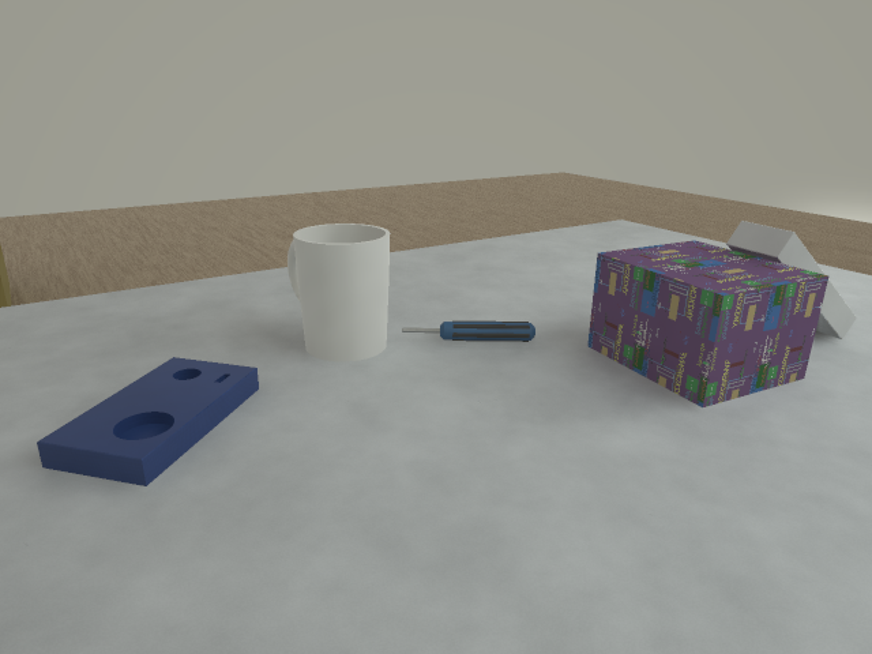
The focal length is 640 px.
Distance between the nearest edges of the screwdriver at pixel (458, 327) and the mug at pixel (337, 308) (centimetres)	1.3
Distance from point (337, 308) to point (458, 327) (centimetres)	10.2
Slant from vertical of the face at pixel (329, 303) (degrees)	3
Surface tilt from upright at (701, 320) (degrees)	0
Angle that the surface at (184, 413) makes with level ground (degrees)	1
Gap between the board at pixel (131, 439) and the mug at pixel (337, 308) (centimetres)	5.9
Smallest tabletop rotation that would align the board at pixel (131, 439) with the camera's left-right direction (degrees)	76
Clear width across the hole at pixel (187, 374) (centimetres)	1.7
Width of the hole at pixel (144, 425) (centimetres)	3.1
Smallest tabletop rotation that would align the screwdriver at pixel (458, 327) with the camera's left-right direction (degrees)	0
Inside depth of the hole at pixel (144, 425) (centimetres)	0.8
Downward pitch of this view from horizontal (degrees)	21
